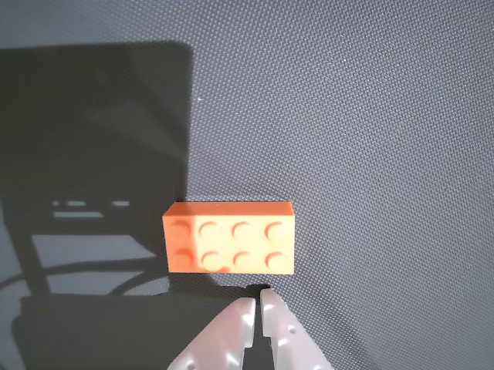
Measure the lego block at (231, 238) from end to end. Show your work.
Physical span ≈ 3.5 cm
Edges: (165, 238), (293, 238)
Span in pixels = 293 − 165 = 128 px
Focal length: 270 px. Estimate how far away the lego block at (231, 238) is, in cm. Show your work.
Depth = focal length × physical span ÷ span in pixels = 270 × 3.5 ÷ 128 = 7.4 cm
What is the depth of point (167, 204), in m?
0.082
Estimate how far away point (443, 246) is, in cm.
8.0
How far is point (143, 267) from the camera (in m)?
0.088
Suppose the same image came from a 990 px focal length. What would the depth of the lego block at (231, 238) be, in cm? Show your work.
Depth = focal length × physical span ÷ span in pixels = 990 × 3.5 ÷ 128 = 27.1 cm
